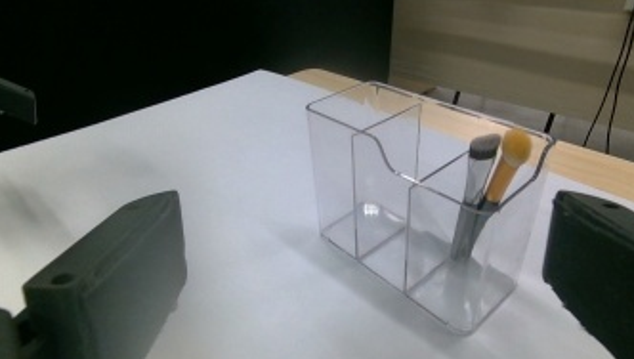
Q1. Which is farther out, pixel (226, 298) or pixel (84, 67)?
A1. pixel (84, 67)

Q2. Which is farther out, pixel (531, 2) or pixel (373, 151)?
A2. pixel (531, 2)

Q3. Which is farther out, pixel (560, 16) or pixel (415, 266)?
A3. pixel (560, 16)

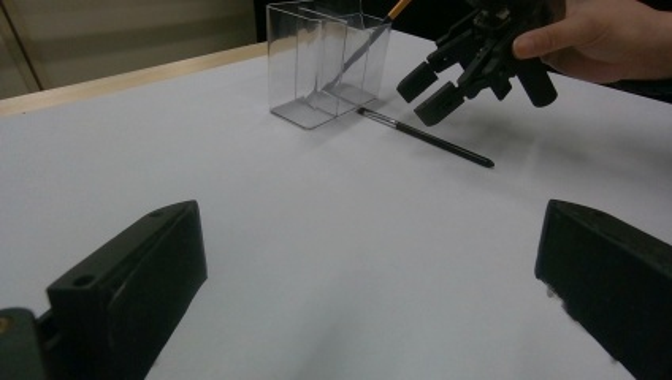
Q4. Which is farther out, pixel (341, 189) or pixel (32, 282)?
A4. pixel (341, 189)

Q5. Which is farther out, pixel (580, 70) or pixel (412, 49)?
A5. pixel (412, 49)

Q6. Which is farther out, pixel (652, 320) or pixel (99, 51)?
A6. pixel (99, 51)

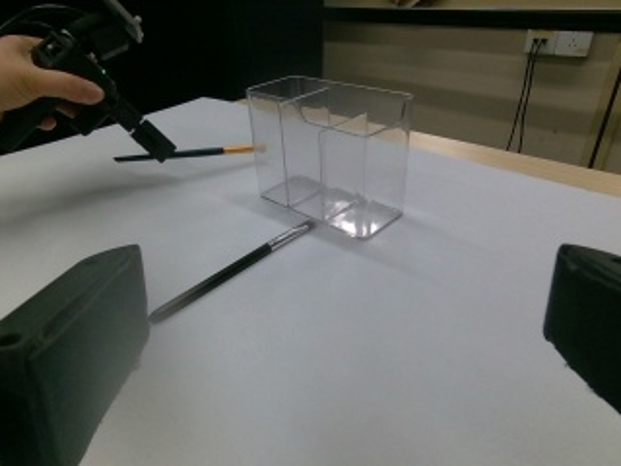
Q7. Which is farther out, pixel (109, 146) or pixel (323, 183)?
A7. pixel (109, 146)

Q8. Which is farther out, pixel (266, 294) or pixel (462, 426)?
A8. pixel (266, 294)

Q9. Which is farther out, pixel (519, 301) or pixel (325, 447)?
A9. pixel (519, 301)

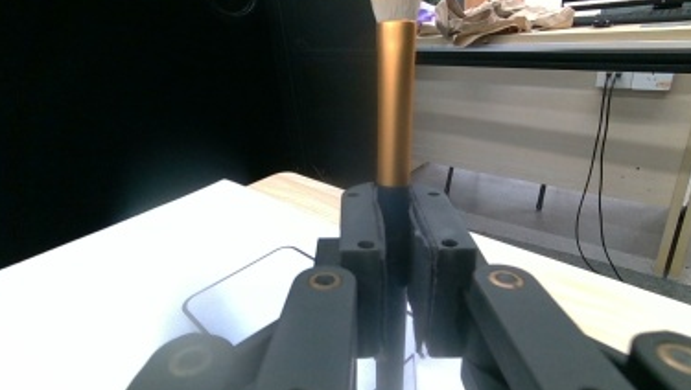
Q10. Which is farther out, pixel (494, 50) or pixel (179, 269)?
A10. pixel (494, 50)

Q11. Which is farther out, pixel (216, 203) or pixel (594, 2)?
A11. pixel (594, 2)

Q12. Which is farther out, pixel (316, 157) or pixel (109, 177)?
A12. pixel (316, 157)

